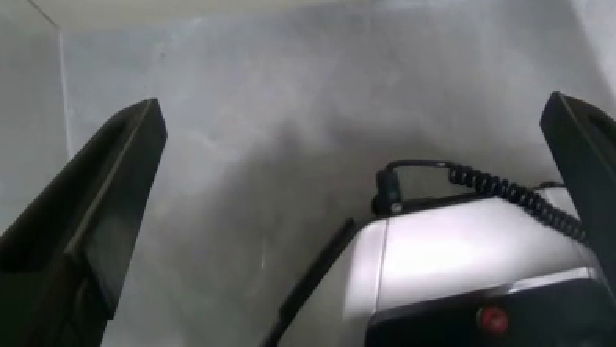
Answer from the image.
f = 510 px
Where in the image do you see the grey floor, and how far from the camera (in millimeters)? Don't guess: give "n/a" if it isn't shown.
289,52, 743 mm

